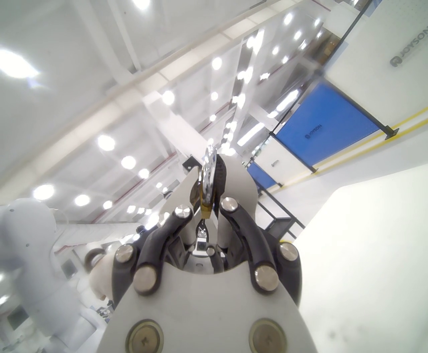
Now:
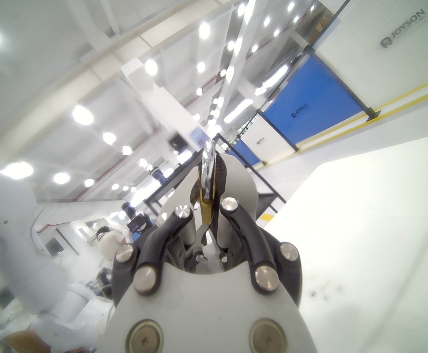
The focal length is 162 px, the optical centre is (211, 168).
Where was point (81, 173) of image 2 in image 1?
[101, 195]
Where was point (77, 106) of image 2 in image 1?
[100, 134]
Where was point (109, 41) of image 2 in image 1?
[132, 76]
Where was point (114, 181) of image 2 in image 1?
[131, 203]
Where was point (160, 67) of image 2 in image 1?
[176, 97]
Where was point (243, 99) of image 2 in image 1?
[256, 123]
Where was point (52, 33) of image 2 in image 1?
[82, 70]
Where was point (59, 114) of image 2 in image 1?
[84, 141]
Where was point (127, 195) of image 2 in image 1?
[142, 218]
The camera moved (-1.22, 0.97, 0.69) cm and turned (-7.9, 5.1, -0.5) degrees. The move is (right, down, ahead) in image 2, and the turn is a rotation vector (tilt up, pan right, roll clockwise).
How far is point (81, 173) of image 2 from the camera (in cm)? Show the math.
In image 1: (101, 195)
Lens distortion: small
Corrected for the turn = (101, 195) rotated by (7.9, -5.1, 0.5) degrees = (80, 172)
Shift in x = 80 - 81 = -1 px, too small to triangulate
Depth ~ 452.3 cm
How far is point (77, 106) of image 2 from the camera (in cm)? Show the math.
In image 1: (100, 134)
Lens distortion: too large to triangulate
Depth ~ 297.6 cm
